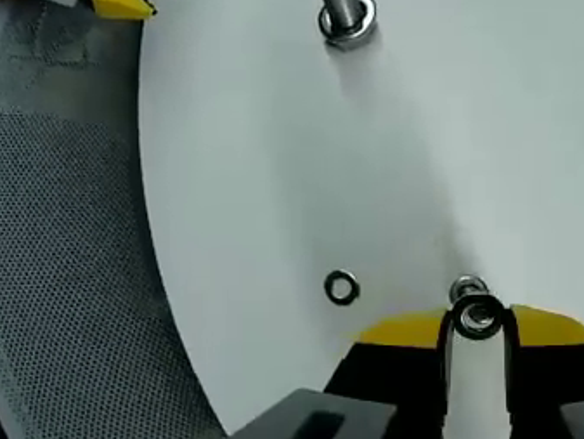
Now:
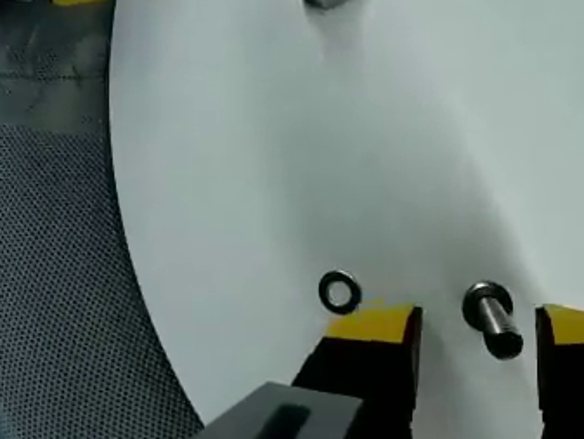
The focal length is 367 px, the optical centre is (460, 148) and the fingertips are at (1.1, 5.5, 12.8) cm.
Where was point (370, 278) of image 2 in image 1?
[367, 277]
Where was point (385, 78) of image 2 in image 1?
[391, 117]
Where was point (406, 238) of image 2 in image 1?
[399, 246]
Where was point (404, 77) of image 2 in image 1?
[407, 117]
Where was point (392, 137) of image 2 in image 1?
[393, 166]
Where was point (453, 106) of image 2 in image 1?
[445, 144]
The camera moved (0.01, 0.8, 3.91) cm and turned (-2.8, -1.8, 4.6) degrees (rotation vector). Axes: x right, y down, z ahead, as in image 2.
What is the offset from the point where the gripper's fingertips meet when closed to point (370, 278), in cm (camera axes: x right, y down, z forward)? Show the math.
Match in image 1: (367, 277)
Lens distortion: small
With the camera's turn undone = (367, 277) rotated by (2.8, 1.8, -4.6) degrees = (390, 263)
Parallax in x = 390 - 370 = 20 px
Pixels from centre = 390 - 460 = -70 px
Depth = (focal length * move right - pixels from centre * move ahead) / parallax = (367 * 0.01 - (-70) * 3.91) / 20 = (3.67 - (-273.7)) / 20 = 277.37 / 20 = 13.9 cm
Right of the camera ~ -3.7 cm
Down from the camera ~ 5.3 cm
Offset = (right, down, depth) - fingertips = (-3.7, 5.3, 13.9) - (1.1, 5.5, 12.8) = (-4.8, -0.2, 1.1) cm
Is that point where the fingertips would close? maybe
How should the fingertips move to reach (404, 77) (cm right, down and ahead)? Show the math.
Match in image 1: (407, 117)
Lens distortion: too large to triangulate
Depth by eye ~ 16.6 cm
Right of the camera = (x - centre x) * depth / focal length = (404 - 460) * 16.6 / 367 = -2.5 cm
Down from the camera = (y - centre y) * depth / focal length = (77 - 148) * 16.6 / 367 = -3.2 cm
Offset = (right, down, depth) - fingertips = (-2.5, -3.2, 16.6) - (1.1, 5.5, 12.8) = (-3.6, -8.7, 3.8) cm
Is that point where the fingertips would close? no
